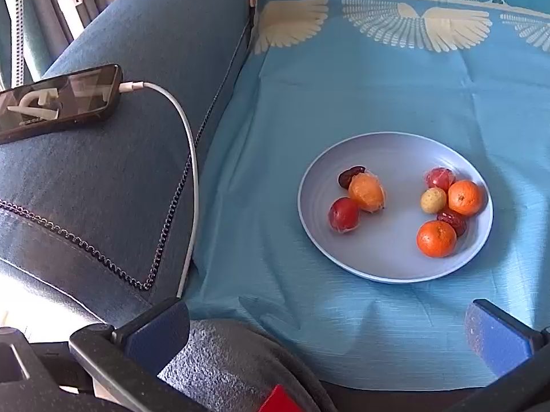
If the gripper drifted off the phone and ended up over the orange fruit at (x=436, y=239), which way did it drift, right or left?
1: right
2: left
1
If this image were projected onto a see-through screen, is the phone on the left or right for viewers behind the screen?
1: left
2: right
2
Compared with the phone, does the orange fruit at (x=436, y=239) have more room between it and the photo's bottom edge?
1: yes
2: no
2
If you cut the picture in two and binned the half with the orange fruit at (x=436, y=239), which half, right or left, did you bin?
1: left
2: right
2
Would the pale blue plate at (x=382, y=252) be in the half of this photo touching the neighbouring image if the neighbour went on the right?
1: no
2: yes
2
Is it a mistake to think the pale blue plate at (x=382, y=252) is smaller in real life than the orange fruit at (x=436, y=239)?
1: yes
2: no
1
